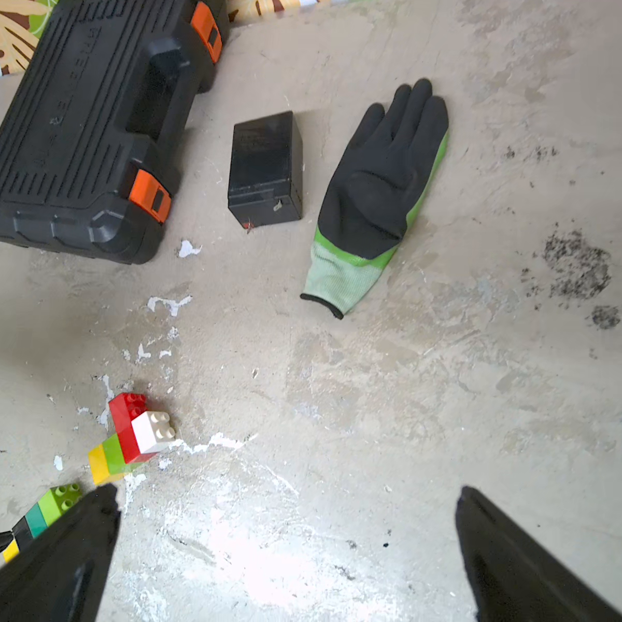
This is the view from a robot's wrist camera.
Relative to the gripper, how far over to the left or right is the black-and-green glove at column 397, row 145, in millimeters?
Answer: right 115 millimeters
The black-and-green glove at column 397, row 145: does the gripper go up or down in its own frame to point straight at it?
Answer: up
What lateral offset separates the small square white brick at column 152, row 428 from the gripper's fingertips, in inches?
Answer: left 5.0 inches
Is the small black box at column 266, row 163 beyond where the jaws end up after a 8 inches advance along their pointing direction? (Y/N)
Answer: Y
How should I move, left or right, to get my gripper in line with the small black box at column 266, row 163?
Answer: left
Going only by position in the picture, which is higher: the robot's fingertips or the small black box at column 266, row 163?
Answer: the small black box at column 266, row 163
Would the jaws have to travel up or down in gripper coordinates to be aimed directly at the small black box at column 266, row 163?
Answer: up
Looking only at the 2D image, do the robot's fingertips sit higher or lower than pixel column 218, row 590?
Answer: higher
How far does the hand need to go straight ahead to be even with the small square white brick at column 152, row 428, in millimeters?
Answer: 194 millimeters
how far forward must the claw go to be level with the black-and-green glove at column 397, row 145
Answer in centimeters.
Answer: 32.0 centimeters
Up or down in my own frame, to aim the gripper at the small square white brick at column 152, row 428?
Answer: down
